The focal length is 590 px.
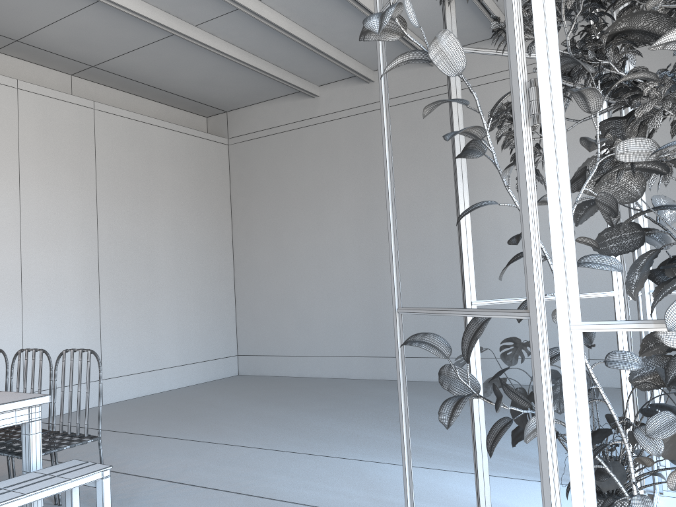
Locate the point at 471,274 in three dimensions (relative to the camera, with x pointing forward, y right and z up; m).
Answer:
(2.46, 0.56, -0.09)

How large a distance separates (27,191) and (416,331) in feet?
16.6

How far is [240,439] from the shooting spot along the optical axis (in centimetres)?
512

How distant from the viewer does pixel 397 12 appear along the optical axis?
1.51 m

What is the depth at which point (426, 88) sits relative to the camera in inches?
309

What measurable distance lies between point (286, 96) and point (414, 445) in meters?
6.10

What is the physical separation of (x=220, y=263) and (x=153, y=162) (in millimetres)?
1899

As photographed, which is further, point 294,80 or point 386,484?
point 294,80

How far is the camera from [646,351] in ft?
8.02

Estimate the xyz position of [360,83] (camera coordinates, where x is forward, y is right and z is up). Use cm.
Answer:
(838, 33, 243)

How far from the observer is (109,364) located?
7.43 metres

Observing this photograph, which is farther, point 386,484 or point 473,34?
point 473,34

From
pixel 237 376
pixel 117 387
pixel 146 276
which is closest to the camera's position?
pixel 117 387

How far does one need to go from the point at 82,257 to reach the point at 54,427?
393cm

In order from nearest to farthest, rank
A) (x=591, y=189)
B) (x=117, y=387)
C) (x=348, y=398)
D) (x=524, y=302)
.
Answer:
(x=524, y=302)
(x=591, y=189)
(x=348, y=398)
(x=117, y=387)

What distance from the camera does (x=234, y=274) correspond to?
953cm

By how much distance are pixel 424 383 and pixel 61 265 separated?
4.72 metres

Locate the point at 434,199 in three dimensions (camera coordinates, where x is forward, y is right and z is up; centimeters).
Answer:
(774, 128, 71)

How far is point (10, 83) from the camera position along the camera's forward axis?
6.62m

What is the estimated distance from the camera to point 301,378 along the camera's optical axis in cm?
863

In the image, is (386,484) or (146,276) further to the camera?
(146,276)

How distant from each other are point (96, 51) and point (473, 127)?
6.85 metres

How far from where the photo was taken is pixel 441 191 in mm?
7689
